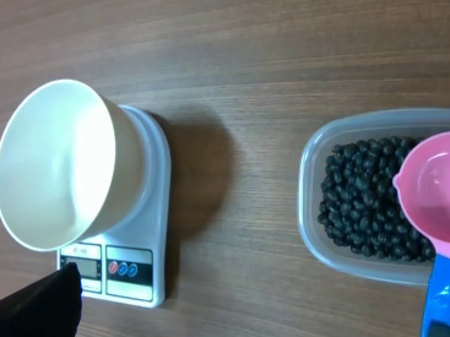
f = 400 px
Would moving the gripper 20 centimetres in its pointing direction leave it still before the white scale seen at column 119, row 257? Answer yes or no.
yes

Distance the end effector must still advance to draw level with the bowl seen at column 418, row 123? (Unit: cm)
19.7 centimetres

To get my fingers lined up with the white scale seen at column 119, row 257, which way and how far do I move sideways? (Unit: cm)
left by 17.2 centimetres

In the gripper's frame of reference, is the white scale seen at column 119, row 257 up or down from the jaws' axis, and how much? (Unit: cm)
down by 22.0 centimetres

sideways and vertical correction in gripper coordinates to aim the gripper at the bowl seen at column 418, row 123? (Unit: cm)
right by 10.3 centimetres / down by 3.3 centimetres

